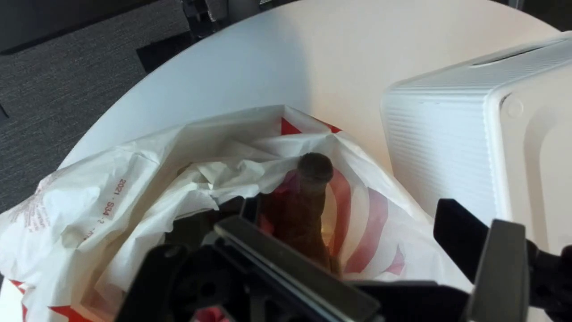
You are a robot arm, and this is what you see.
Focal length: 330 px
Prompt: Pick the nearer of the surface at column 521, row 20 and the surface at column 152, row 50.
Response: The surface at column 521, row 20.

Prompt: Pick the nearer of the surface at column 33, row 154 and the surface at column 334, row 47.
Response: The surface at column 334, row 47.

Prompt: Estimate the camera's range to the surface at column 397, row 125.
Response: 15 inches.

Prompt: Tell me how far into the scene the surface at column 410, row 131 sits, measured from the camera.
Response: 14 inches.

